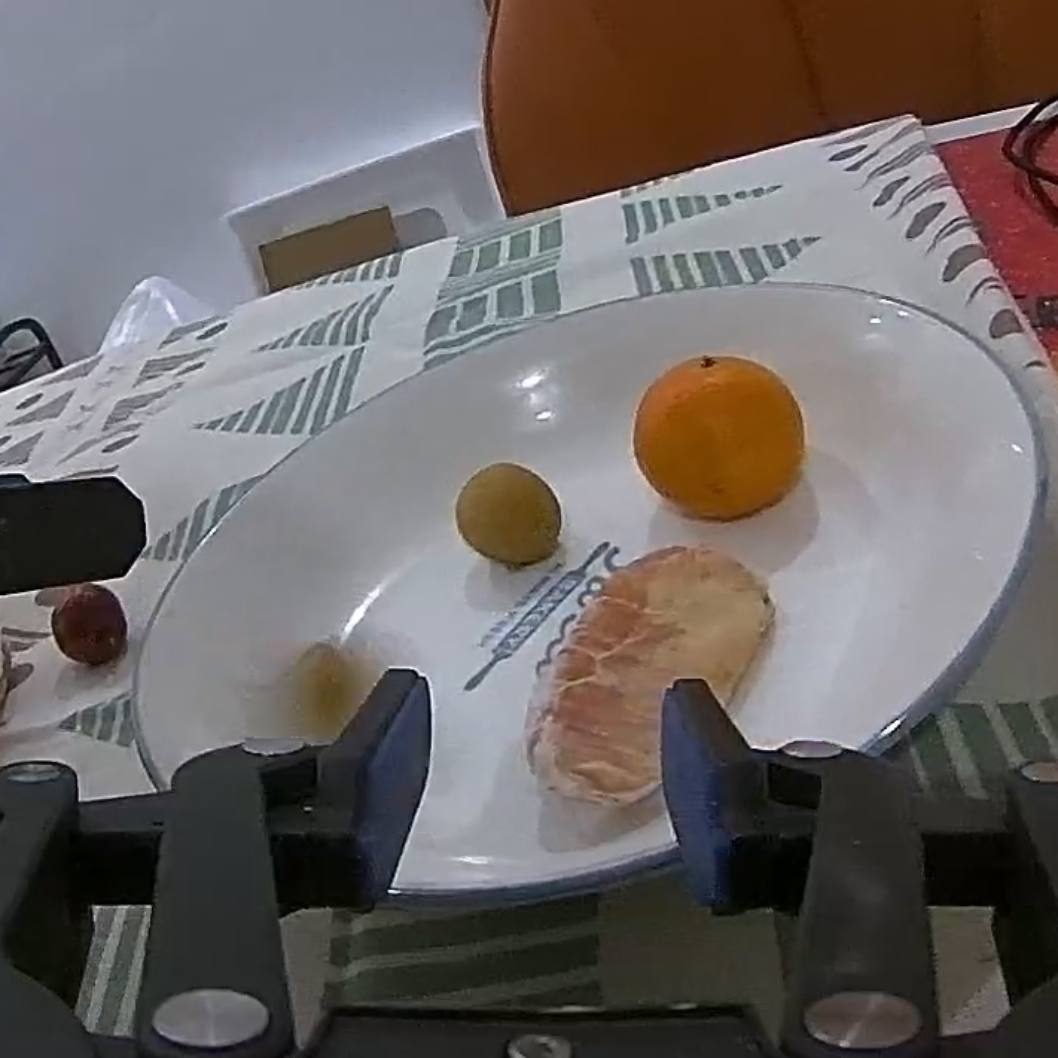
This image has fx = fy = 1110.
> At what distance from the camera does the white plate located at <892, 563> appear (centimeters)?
22.3cm
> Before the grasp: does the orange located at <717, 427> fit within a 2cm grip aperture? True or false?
false
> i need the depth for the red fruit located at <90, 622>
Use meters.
0.316m
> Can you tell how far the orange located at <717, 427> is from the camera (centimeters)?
26.1cm
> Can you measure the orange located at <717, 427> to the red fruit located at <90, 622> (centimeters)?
19.7cm
